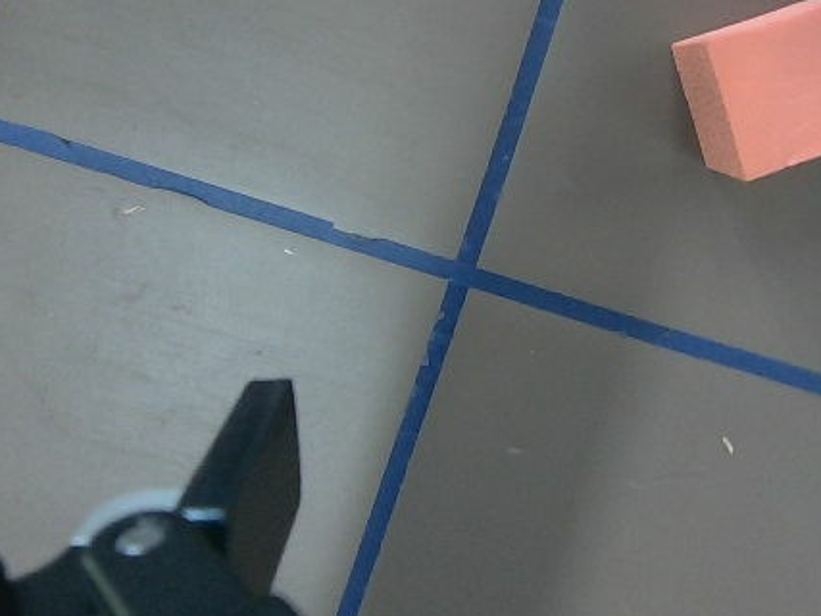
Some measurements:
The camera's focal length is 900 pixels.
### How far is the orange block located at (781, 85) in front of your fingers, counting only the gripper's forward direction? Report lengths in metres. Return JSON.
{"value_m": 0.209}

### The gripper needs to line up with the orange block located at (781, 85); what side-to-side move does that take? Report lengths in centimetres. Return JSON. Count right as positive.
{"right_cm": 9.5}

